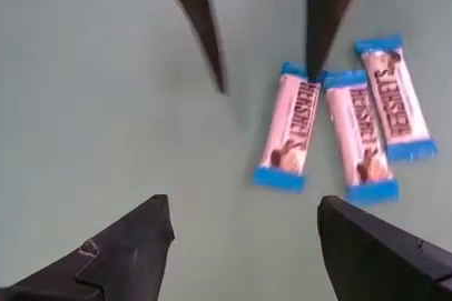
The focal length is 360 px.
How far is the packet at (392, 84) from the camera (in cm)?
28.0
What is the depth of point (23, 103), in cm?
28.2
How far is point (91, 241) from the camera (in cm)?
7.4
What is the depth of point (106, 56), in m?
0.29
